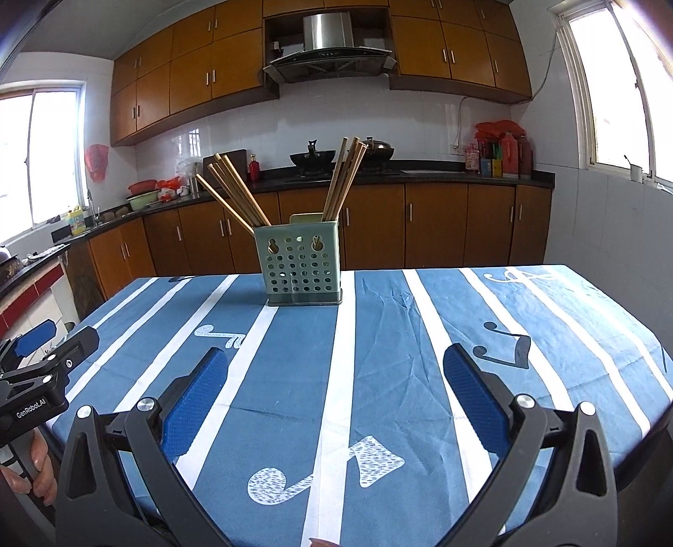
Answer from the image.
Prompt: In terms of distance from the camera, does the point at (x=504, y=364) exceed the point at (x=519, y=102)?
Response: no

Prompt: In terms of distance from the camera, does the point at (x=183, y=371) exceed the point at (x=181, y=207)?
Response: no

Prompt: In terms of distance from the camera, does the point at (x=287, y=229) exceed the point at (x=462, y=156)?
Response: no

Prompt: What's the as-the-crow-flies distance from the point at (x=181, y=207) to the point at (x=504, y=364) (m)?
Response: 1.89 m

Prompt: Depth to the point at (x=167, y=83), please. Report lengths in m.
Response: 1.31 m

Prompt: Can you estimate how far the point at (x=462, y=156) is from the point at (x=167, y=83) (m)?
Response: 2.50 m

